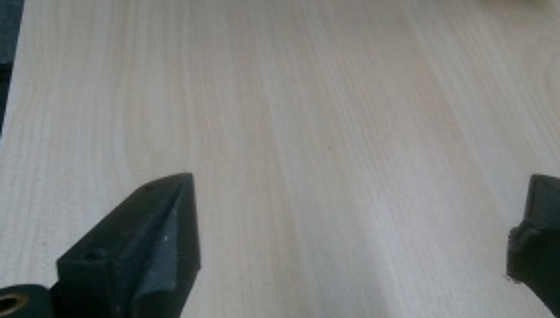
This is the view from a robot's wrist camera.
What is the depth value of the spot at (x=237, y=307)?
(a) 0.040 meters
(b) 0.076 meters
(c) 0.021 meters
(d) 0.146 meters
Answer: (d) 0.146 meters
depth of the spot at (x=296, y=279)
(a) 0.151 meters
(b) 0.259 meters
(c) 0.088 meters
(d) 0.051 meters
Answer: (a) 0.151 meters
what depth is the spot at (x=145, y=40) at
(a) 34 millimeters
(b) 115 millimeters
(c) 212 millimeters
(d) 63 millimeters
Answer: (c) 212 millimeters
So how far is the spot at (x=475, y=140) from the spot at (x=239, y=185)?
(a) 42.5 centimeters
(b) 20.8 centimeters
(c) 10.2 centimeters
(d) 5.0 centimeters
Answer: (c) 10.2 centimeters
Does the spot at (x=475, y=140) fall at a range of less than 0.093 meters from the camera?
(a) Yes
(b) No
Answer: (b) No
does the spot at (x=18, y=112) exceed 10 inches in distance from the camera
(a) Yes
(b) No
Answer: (b) No
